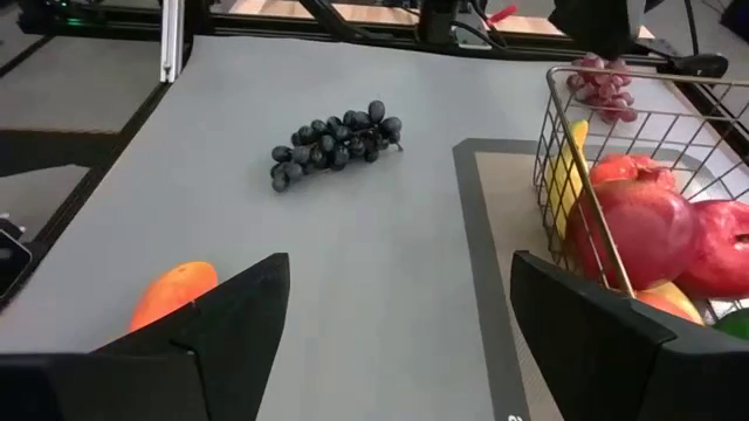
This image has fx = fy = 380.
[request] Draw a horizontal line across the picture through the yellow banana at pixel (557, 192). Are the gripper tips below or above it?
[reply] Below.
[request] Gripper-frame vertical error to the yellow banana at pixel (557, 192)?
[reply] Down: 1.7 in.
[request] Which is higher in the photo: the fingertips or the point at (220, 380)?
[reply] The fingertips.
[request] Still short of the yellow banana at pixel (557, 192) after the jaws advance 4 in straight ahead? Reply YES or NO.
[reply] YES.
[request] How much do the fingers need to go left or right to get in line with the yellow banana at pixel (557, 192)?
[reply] Right: 5.6 in.
